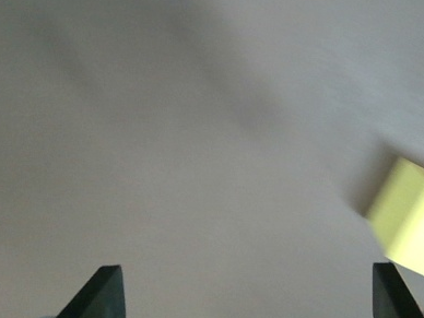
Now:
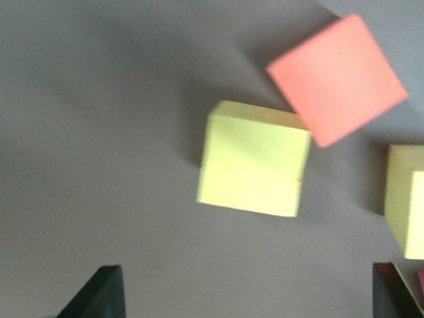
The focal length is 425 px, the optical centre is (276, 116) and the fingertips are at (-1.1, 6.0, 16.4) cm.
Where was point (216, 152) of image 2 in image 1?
[420, 214]
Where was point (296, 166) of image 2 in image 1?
out of view
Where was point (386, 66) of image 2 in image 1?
out of view
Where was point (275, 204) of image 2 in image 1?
out of view
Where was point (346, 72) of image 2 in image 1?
out of view
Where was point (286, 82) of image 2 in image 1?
out of view
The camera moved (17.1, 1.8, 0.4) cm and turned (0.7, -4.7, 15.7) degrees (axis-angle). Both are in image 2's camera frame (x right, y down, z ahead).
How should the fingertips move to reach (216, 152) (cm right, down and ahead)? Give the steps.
Same point in image 1: (420, 214)
Lens distortion: small
Corrected for the turn = (420, 214) rotated by (-0.7, 4.7, -15.7) degrees = (483, 174)
Shift in x = 483 - 216 = 267 px
Pixels from centre = 483 - 276 = 207 px
Depth = (focal length · move right - pixels from centre · move ahead) / shift = (425 · 17.1 - 207 · 0.4) / 267 = (7267.5 - 82.8) / 267 = 7184.7 / 267 = 26.9 cm
Right of the camera = (x - centre x) · depth / focal length = (216 - 276) · 26.9 / 425 = -3.8 cm
Down from the camera = (y - centre y) · depth / focal length = (152 - 116) · 26.9 / 425 = 2.3 cm
From the fingertips = (right, down, depth) - fingertips = (-3.8, 2.3, 26.9) - (-1.1, 6.0, 16.4) = (-2.7, -3.7, 10.5) cm
Between the fingers? no
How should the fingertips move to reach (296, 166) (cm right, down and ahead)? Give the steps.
Same point in image 1: out of view, so can't triangulate
Depth ≈ 26.6 cm
Right of the camera = (x - centre x) · depth / focal length = (296 - 276) · 26.6 / 425 = 1.3 cm
Down from the camera = (y - centre y) · depth / focal length = (166 - 116) · 26.6 / 425 = 3.1 cm
From the fingertips = (right, down, depth) - fingertips = (1.3, 3.1, 26.6) - (-1.1, 6.0, 16.4) = (2.4, -2.9, 10.2) cm
Between the fingers? no
